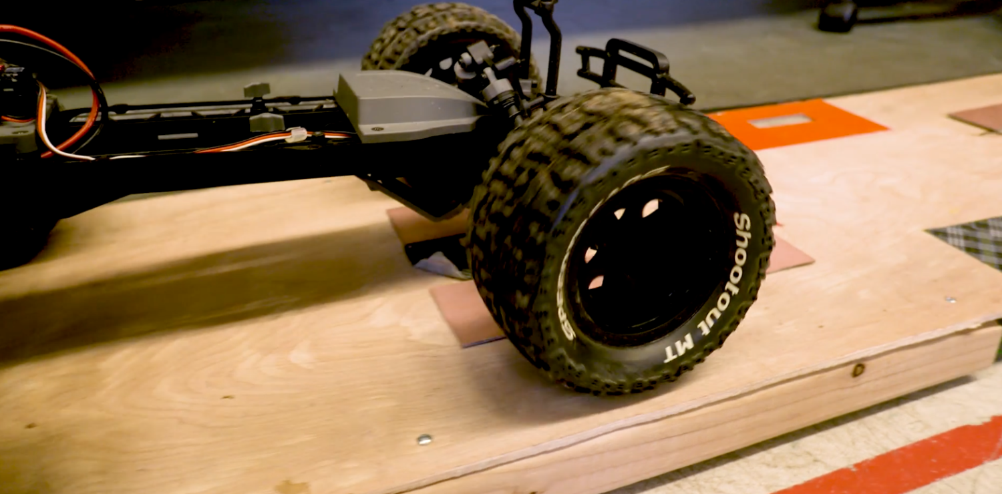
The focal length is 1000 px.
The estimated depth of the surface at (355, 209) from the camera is 22in.
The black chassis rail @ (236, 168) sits 17in from the camera.
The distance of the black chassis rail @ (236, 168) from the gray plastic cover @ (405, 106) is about 3in.
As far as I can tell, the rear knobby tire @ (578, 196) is 14in from the camera.
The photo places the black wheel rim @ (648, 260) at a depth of 17in.
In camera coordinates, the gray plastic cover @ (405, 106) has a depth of 17in.
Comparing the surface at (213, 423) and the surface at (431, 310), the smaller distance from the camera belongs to the surface at (213, 423).
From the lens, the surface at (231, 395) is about 16in away.
